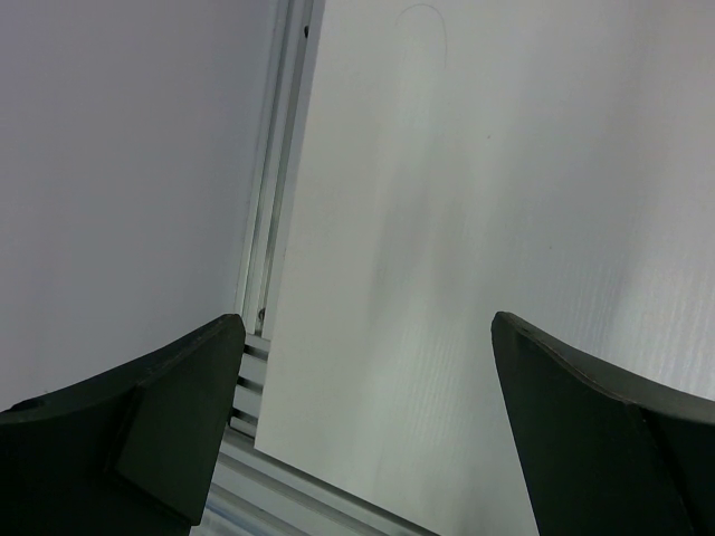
Q: How much depth separates the surface at x=495, y=487 from the surface at x=275, y=155, in cm?
A: 8.4 centimetres
Q: What's the distance to the surface at x=688, y=266 from the camera position, in cm?
A: 22.7 centimetres
Q: Depth reading at the surface at x=377, y=513, in cm?
A: 31.0 centimetres
